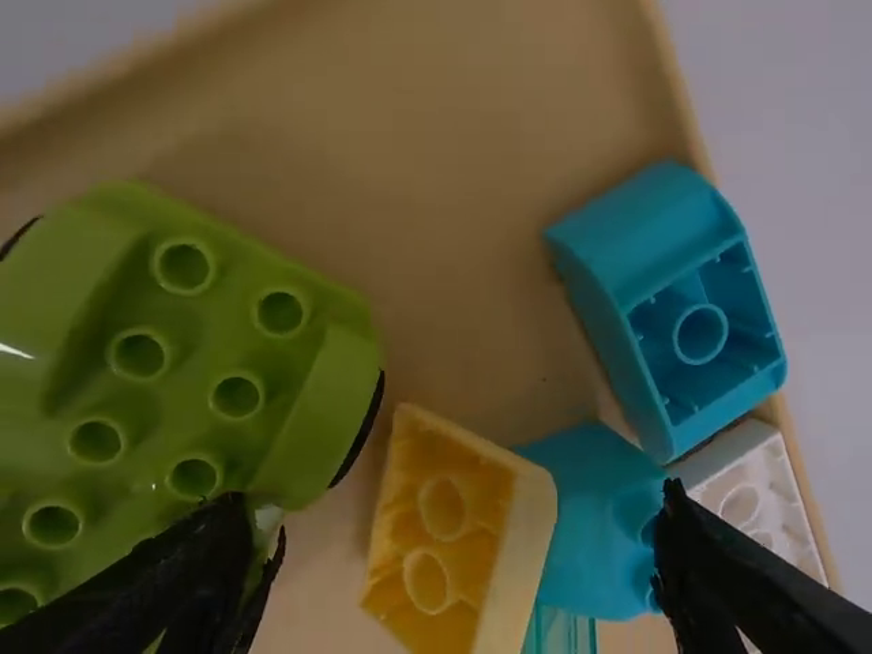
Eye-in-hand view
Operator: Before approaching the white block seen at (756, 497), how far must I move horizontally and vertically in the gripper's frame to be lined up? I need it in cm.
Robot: right by 8.1 centimetres, down by 2.8 centimetres
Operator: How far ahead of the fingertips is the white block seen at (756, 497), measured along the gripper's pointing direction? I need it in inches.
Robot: ~1.4 inches
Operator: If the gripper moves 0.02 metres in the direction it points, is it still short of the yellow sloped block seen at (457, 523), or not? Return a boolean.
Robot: false
